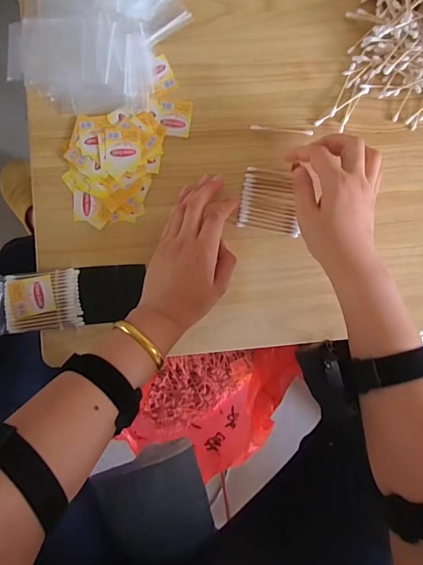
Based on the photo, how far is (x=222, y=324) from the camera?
44.0cm

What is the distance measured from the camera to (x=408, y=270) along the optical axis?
451 mm

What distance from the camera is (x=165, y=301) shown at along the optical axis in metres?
0.390

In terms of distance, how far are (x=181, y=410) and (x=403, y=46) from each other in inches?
29.44

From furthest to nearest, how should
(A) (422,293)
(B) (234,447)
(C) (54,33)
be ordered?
(B) (234,447)
(A) (422,293)
(C) (54,33)

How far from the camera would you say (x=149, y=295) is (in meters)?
0.404

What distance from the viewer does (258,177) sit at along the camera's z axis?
1.391 feet

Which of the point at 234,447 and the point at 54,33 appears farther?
the point at 234,447

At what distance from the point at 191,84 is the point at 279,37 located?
0.114 meters

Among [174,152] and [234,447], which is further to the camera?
[234,447]

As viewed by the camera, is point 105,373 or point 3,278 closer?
point 105,373

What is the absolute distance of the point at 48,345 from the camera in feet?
1.435

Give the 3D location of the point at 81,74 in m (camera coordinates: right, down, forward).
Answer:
(-0.144, -0.231, 0.388)

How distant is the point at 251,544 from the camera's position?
505mm

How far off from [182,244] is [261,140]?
0.501ft

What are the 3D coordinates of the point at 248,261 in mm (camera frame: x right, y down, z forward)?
(41, -29, 438)

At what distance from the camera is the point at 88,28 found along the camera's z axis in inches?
14.94

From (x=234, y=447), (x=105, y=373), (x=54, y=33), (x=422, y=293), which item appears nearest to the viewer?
(x=105, y=373)

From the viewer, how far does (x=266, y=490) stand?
1.727ft

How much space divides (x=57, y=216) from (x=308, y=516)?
45.4cm

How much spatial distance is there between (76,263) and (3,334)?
106 millimetres

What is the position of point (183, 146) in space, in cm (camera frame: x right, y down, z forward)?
(-3.3, -15.7, 41.7)

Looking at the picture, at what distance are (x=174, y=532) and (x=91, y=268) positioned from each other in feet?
1.059
